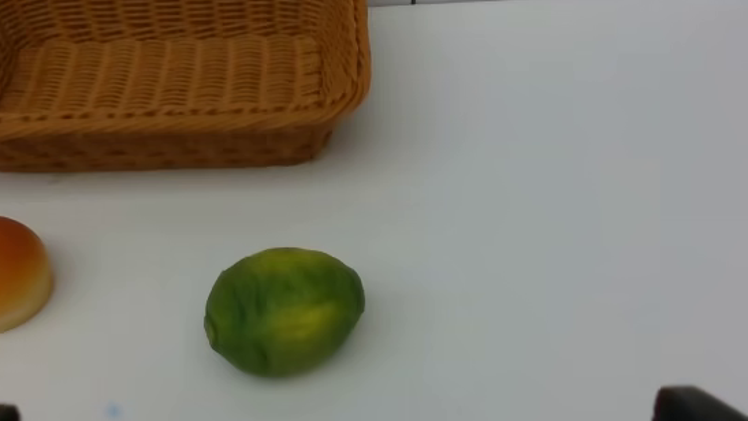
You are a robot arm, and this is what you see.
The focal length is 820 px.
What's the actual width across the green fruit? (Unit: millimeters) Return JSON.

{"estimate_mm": 81}

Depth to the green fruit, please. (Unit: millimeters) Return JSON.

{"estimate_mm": 398}

